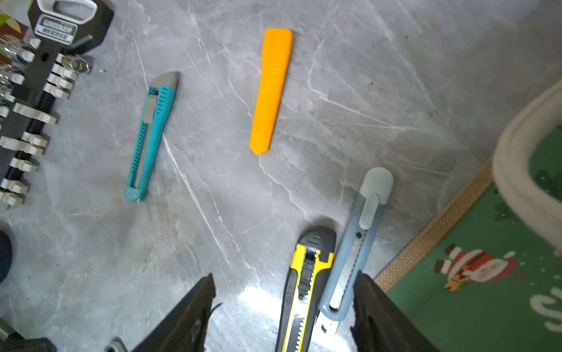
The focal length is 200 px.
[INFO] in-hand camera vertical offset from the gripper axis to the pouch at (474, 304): down 2.9 cm
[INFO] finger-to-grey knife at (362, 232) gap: 13.3 cm
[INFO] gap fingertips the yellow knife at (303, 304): 12.4 cm
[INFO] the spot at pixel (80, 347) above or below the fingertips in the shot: below
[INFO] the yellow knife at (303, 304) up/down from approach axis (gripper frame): down 10.6 cm
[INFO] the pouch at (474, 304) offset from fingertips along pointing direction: 1.2 cm
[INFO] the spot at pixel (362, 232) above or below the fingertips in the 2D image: above
